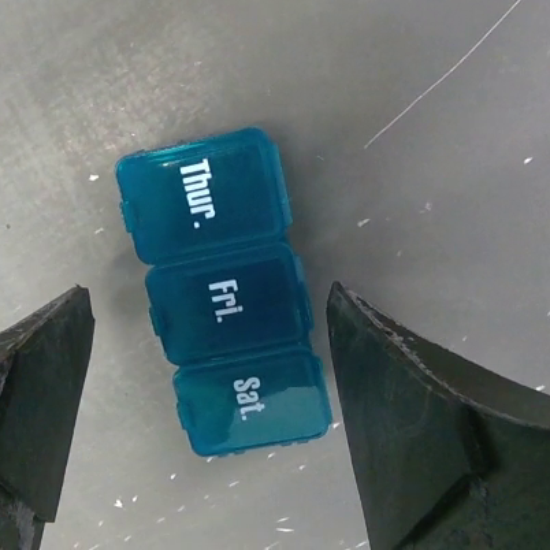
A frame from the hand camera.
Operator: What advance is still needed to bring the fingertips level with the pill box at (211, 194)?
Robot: Estimated 0.9 centimetres.
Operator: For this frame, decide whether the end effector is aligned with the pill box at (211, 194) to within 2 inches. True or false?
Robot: true
